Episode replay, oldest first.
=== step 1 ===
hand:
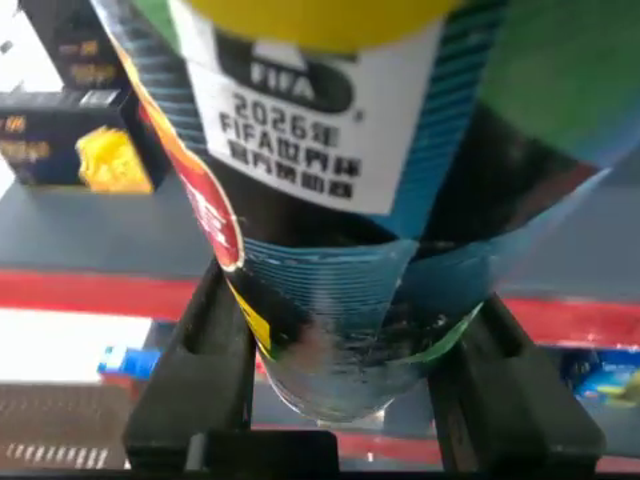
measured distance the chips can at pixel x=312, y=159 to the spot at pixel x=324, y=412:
3.3 in
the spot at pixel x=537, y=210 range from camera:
1.9 in
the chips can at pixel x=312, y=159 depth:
1.7 in
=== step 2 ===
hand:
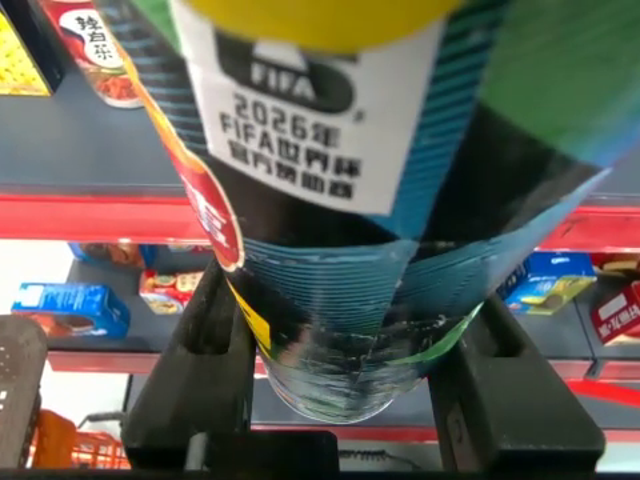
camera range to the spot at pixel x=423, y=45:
1.3 in
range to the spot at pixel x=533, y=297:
26.4 in
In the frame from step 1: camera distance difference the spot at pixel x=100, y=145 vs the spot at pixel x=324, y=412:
10.8 in
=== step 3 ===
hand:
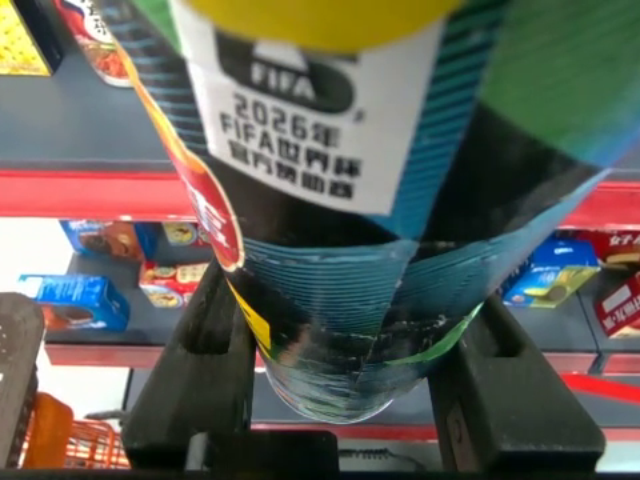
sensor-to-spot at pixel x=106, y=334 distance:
25.4 in
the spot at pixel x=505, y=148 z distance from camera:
1.5 in
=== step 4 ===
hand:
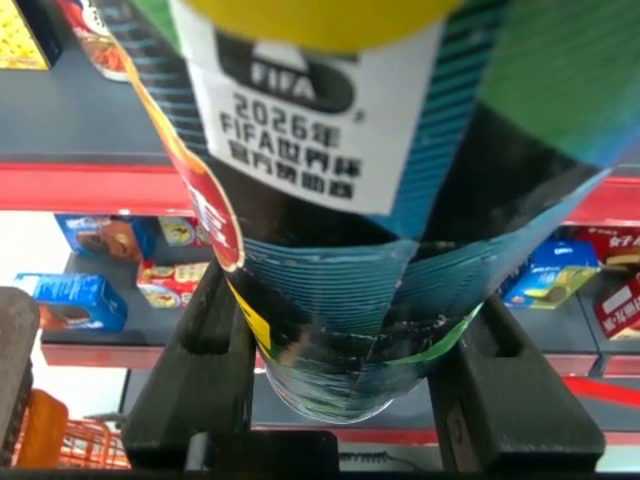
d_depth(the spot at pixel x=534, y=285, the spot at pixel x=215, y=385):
22.7 in
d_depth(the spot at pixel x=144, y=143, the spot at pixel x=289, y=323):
9.2 in
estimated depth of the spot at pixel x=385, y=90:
1.4 in
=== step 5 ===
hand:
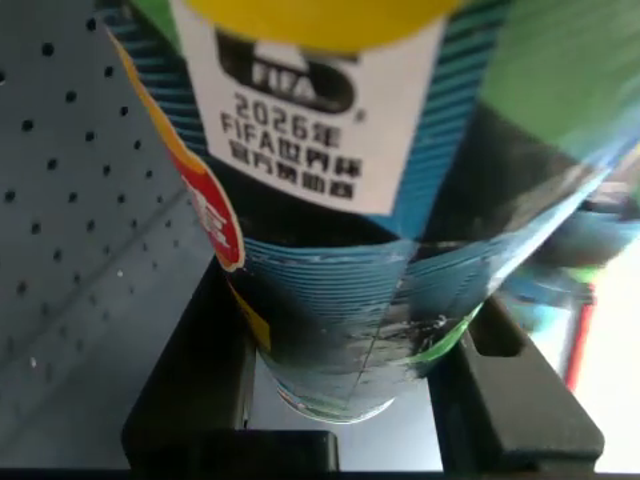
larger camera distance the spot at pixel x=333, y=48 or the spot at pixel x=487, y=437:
the spot at pixel x=487, y=437
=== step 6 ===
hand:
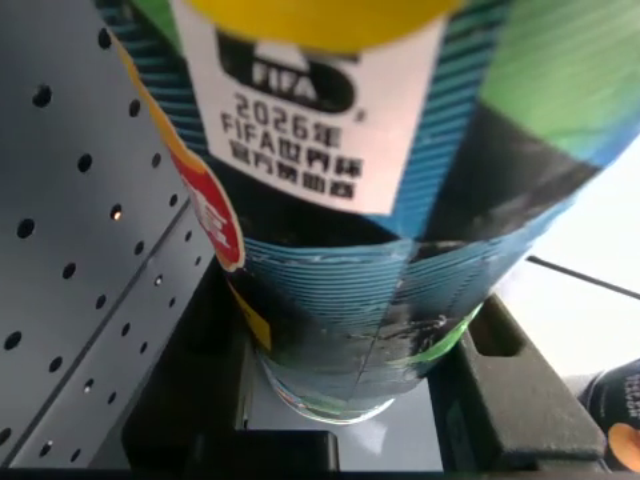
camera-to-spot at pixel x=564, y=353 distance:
8.2 in
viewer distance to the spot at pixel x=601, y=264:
9.4 in
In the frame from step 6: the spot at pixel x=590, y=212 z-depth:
10.1 in
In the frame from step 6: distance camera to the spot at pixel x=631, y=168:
10.9 in
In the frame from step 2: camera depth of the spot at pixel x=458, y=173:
1.7 in
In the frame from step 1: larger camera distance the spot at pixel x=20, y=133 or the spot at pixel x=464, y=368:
the spot at pixel x=20, y=133
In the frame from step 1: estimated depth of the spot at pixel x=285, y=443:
2.5 in
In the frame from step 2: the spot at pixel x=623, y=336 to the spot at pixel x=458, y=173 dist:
30.9 in
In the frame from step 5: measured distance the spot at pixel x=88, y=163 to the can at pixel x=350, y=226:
7.5 in
